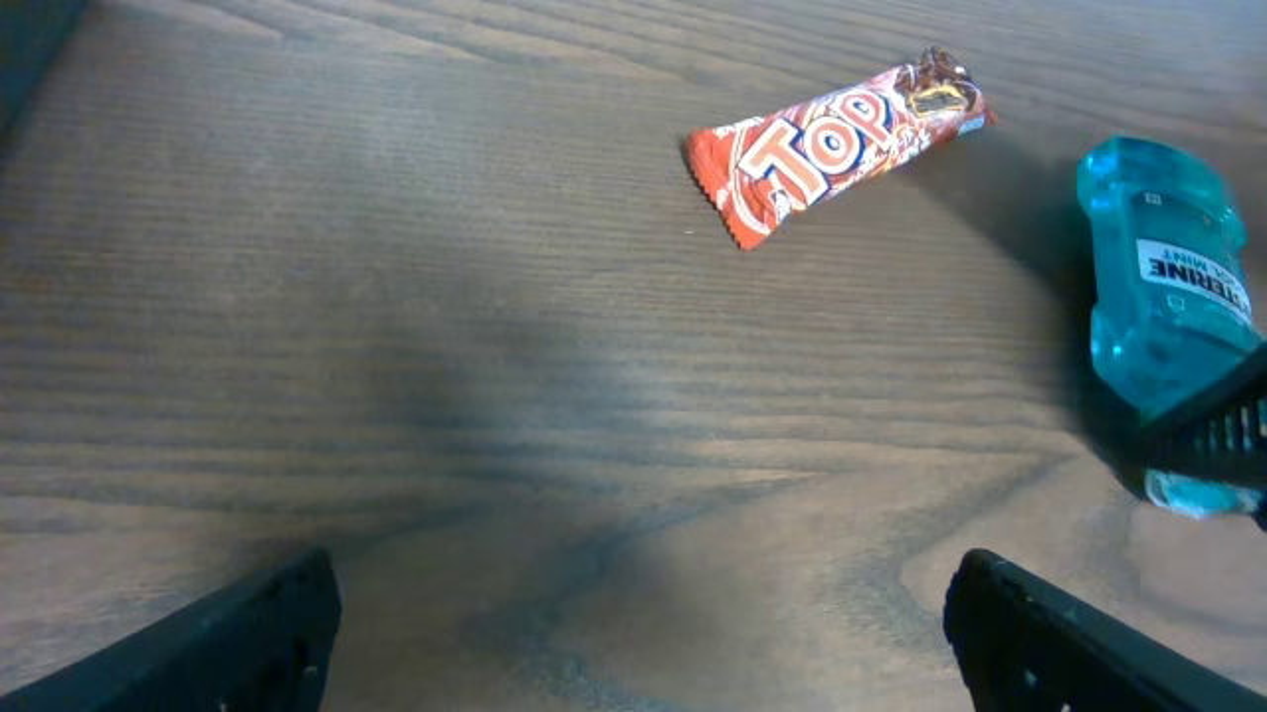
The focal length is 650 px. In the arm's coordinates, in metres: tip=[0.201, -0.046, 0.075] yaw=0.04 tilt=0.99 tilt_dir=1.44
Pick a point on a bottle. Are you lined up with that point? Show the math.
Bottle: at (1172, 325)
Where the gripper would land, going straight down: (546, 640)
Gap right in the picture ≈ 0.216 m
Gap up in the picture ≈ 0.109 m
Picture right, in the arm's axes = (cos(yaw), sin(yaw)) = (cos(0.04), sin(0.04)) = (0.999, 0.040)
Picture up, in the arm's axes = (-sin(yaw), cos(yaw)) = (-0.040, 0.999)
Move = gap right × picture right + gap up × picture up = 0.216 × (0.999, 0.040) + 0.109 × (-0.040, 0.999) = (0.211, 0.118) m
Goal = tip + move = (0.201, -0.046) + (0.211, 0.118) = (0.412, 0.072) m
Length of the move = √(0.211² + 0.118²) = 0.242 m
Lined up (within 0.02 m)? 0.242 ≥ 0.02, so no
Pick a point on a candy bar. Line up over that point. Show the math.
Candy bar: at (777, 161)
Where the gripper would land, going straight down: (546, 640)
Gap right in the picture ≈ 0.072 m
Gap up in the picture ≈ 0.172 m
Picture right, in the arm's axes = (cos(yaw), sin(yaw)) = (cos(0.04), sin(0.04)) = (0.999, 0.040)
Picture up, in the arm's axes = (-sin(yaw), cos(yaw)) = (-0.040, 0.999)
Move = gap right × picture right + gap up × picture up = 0.072 × (0.999, 0.040) + 0.172 × (-0.040, 0.999) = (0.065, 0.175) m
Goal = tip + move = (0.201, -0.046) + (0.065, 0.175) = (0.266, 0.129) m
Length of the move = √(0.065² + 0.175²) = 0.187 m
Lined up already (within 0.02 m)? 0.187 ≥ 0.02, so no
